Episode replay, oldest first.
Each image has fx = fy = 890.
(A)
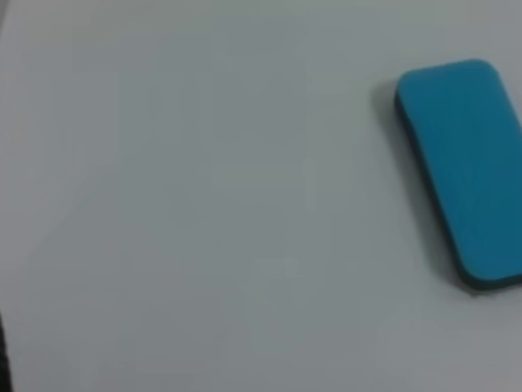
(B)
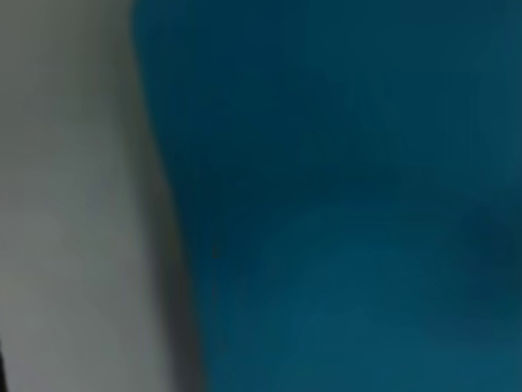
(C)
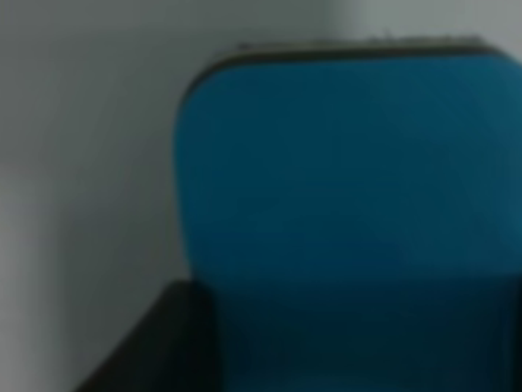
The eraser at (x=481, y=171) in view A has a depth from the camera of 37 cm.
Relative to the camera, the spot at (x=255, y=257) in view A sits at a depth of 38 cm.
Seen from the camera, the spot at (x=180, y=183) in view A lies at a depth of 39 cm.
